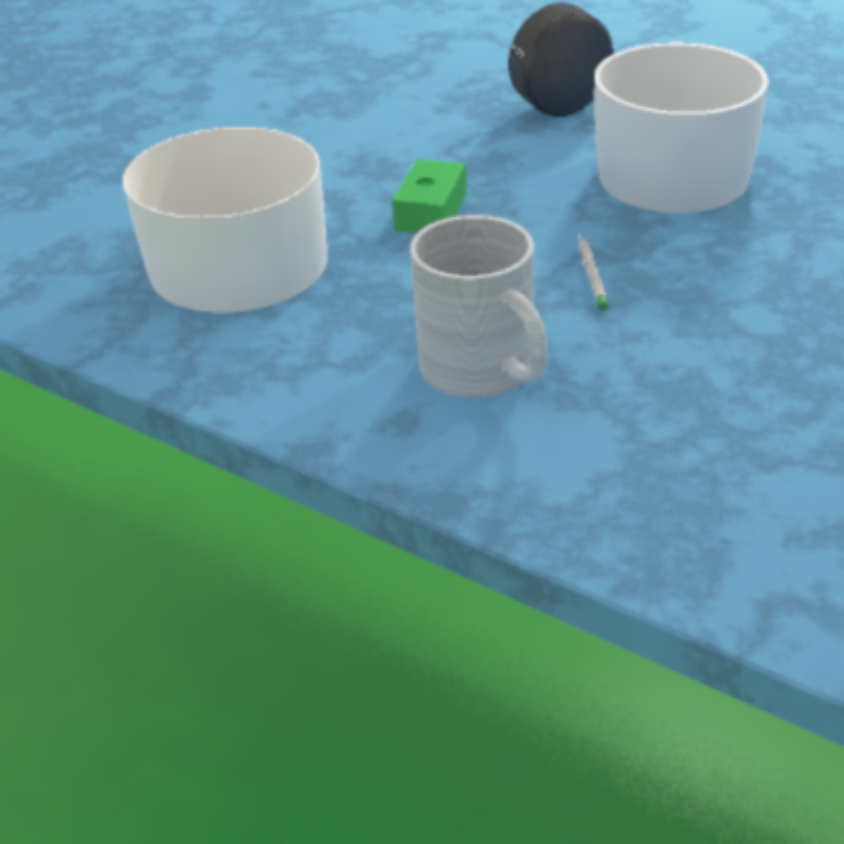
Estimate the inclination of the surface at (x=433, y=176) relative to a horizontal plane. 4 deg
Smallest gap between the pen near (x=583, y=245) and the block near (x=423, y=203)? 9.6 cm
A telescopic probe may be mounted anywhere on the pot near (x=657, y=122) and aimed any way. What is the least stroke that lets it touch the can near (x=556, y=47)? 6.6 cm
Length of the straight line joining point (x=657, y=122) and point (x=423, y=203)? 17.4 cm
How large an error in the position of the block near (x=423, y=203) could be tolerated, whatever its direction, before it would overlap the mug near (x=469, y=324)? 12.3 cm
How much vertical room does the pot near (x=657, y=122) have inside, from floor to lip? 7.6 cm
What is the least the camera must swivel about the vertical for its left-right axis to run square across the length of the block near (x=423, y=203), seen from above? 18 deg
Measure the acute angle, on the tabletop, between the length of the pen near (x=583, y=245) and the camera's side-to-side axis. 86 deg
